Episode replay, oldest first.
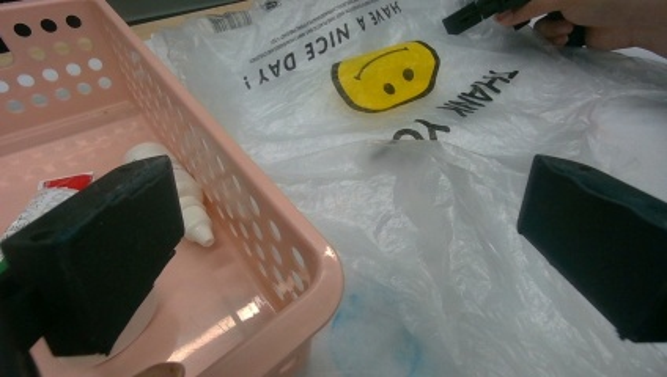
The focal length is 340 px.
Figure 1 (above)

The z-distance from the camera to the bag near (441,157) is 265 mm.
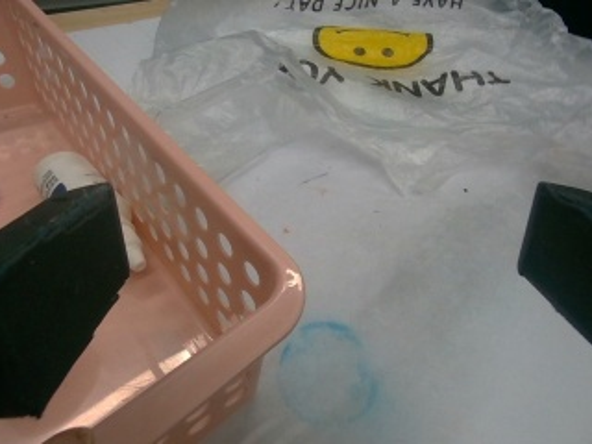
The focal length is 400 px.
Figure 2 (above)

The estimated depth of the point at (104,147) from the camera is 206 mm.
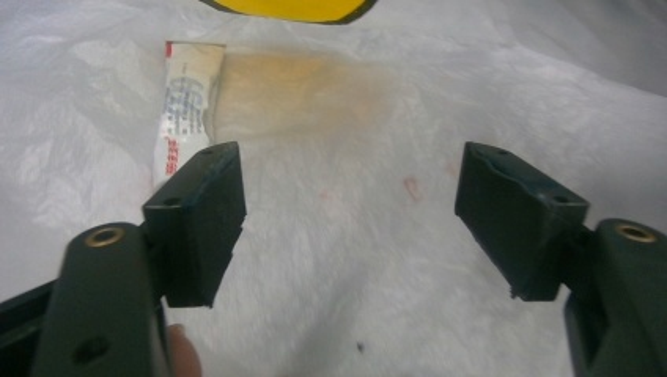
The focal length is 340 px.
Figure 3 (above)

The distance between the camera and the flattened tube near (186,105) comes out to 158 mm.
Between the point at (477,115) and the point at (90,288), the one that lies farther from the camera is the point at (477,115).
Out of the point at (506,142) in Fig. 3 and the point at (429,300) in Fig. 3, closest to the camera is the point at (429,300) in Fig. 3.
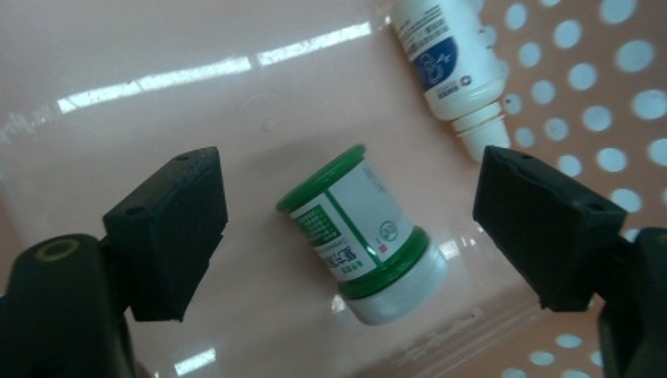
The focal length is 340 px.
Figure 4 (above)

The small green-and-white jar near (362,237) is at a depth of 110 mm.
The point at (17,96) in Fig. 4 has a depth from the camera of 124 mm.
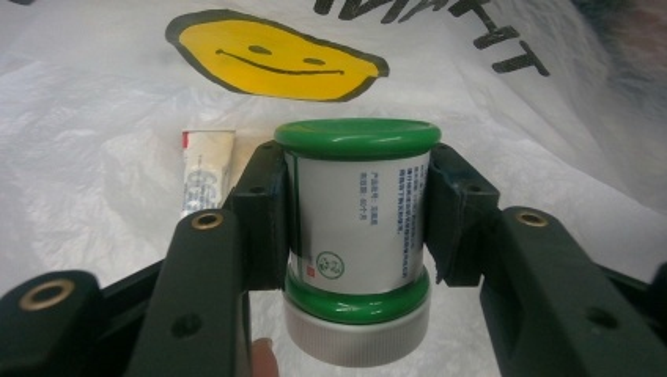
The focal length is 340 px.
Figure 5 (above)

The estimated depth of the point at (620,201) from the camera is 242 mm.
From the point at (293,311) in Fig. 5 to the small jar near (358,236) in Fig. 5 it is 28 mm.
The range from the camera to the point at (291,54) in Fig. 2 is 355 mm.
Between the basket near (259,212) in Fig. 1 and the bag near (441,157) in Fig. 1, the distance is 175 mm.
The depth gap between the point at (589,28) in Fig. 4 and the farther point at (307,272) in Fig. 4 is 38 mm.
